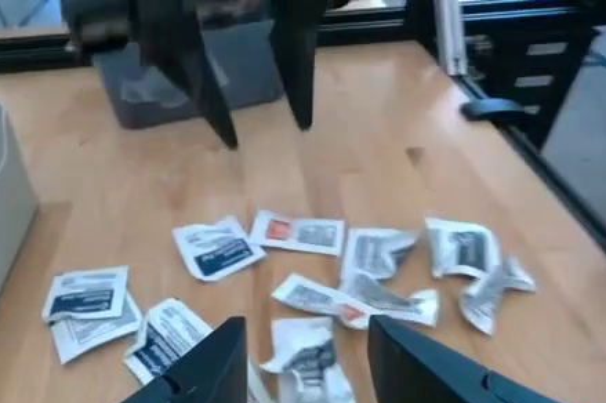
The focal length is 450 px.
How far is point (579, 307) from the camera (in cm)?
25.9
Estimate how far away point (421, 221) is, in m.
0.32
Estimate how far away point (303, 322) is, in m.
0.26
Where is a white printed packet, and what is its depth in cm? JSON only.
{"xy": [86, 296], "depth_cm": 28.2}
